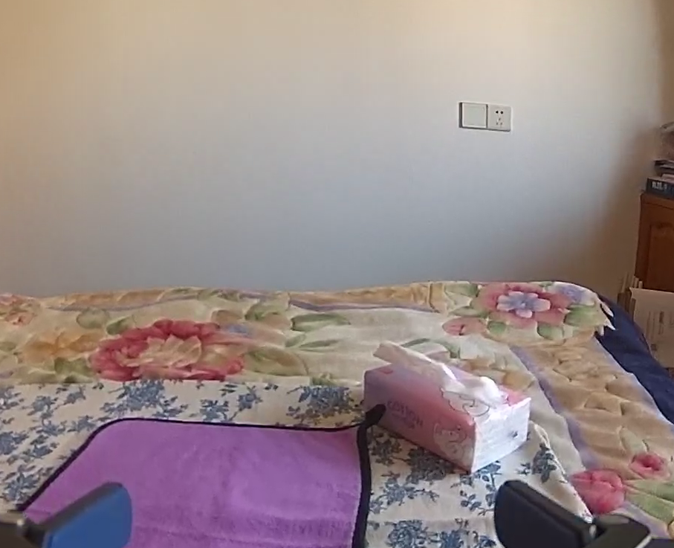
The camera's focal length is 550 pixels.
The spot at 6,262 or the spot at 406,414: which one is farther away from the camera?
spot at 6,262
Which is closer to the camera if you compare the spot at 13,543 and the spot at 187,155?
spot at 13,543
Guess how far the spot at 293,403 is from the lens. Use millimetres.
576
Tell me if the spot at 38,371 is farther away than the spot at 459,236. Write 1 for yes and 0 for no.
0
